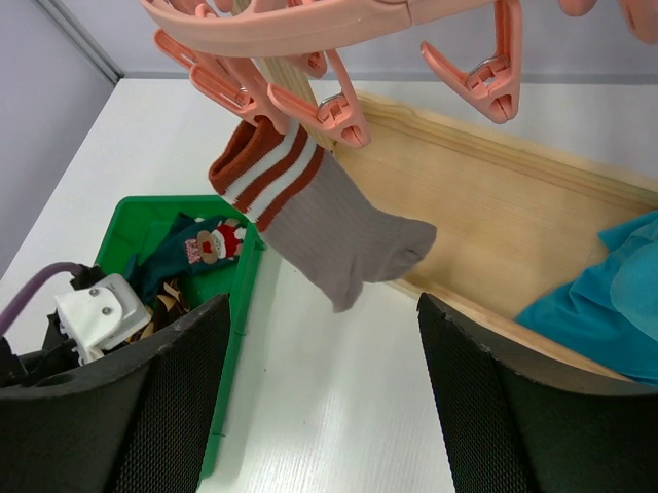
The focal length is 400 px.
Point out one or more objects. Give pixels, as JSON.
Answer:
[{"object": "pink hanger", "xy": [288, 36]}, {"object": "clipped sock", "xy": [329, 231]}]

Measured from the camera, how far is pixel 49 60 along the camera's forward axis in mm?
779

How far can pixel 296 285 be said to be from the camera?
21.72 inches

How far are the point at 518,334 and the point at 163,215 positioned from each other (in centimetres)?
52.7

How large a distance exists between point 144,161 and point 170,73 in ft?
0.758

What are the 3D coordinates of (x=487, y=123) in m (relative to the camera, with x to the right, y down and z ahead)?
(0.234, -0.181, 0.583)

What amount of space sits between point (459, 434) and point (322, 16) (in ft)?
0.419

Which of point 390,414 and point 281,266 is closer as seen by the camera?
point 390,414

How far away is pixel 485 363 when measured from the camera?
8.7cm

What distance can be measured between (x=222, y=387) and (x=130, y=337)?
0.187m

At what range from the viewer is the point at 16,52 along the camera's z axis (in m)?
0.726

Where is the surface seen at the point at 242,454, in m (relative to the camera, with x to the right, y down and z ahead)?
(-0.102, 0.247, 0.476)

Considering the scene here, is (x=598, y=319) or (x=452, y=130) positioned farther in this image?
(x=452, y=130)

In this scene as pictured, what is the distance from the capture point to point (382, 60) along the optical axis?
675 mm

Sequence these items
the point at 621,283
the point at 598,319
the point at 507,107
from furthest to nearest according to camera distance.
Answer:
the point at 598,319
the point at 621,283
the point at 507,107

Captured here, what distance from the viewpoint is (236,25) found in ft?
0.449

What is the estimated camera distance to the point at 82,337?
27.2 cm

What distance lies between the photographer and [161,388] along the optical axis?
0.289ft
